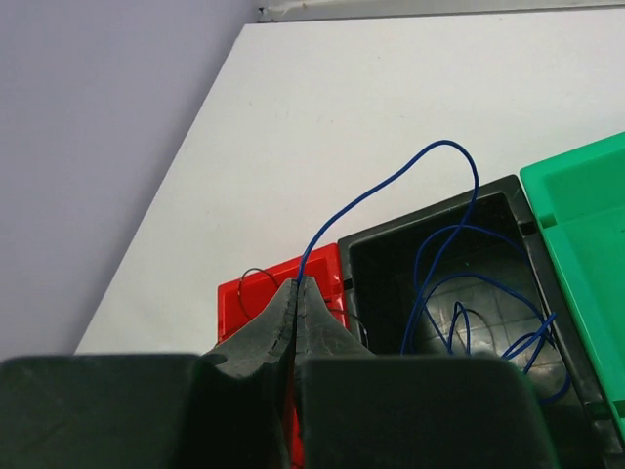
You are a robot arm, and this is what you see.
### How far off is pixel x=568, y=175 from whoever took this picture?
0.203 metres.

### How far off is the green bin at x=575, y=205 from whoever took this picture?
0.230 metres.

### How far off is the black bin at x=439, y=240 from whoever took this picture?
0.263 metres.

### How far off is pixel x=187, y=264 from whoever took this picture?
0.499 metres.

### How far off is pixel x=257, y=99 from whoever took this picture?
0.521 metres.

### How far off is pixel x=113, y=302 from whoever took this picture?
0.576 metres.

